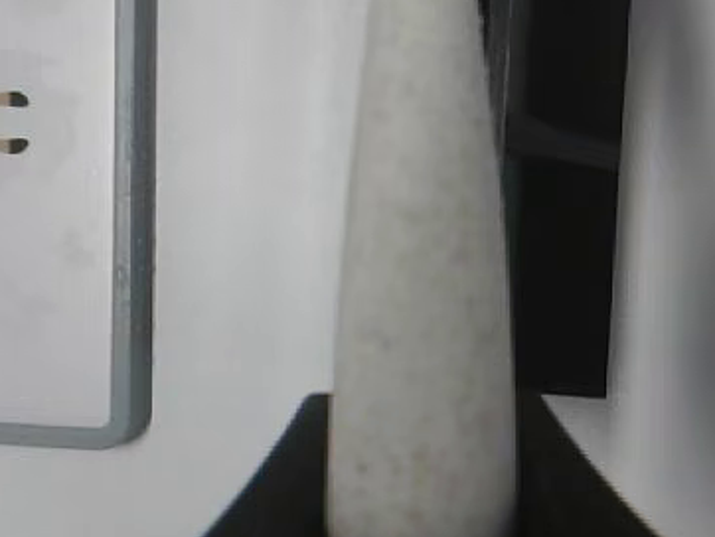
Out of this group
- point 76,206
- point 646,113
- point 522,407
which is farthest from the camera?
point 76,206

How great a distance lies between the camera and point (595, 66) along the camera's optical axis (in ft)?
1.028

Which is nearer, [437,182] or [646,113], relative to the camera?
[437,182]

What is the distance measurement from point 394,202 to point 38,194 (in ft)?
0.907

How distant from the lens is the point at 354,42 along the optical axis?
33.1 cm

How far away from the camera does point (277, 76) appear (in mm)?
338

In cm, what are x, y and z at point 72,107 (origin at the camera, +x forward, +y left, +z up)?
(34.8, 9.9, 5.6)

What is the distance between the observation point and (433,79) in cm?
11.0

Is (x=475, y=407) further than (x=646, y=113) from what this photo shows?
No

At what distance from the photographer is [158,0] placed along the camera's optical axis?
1.129ft

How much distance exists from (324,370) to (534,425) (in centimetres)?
24.1

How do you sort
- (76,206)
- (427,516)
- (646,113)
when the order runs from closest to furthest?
(427,516), (646,113), (76,206)

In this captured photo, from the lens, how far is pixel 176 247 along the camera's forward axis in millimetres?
350

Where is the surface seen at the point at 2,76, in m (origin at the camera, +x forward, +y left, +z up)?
(0.352, 0.123, 0.067)

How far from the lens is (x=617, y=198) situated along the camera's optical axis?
31.8 cm

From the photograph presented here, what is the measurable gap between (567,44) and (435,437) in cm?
24.9

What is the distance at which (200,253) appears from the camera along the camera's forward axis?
1.143ft

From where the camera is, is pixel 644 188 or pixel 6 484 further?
pixel 6 484

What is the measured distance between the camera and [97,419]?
35.5 cm

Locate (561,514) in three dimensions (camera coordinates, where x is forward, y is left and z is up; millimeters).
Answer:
(86, -18, -22)

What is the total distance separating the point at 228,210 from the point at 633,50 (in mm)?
149

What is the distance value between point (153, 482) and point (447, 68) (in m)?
0.279
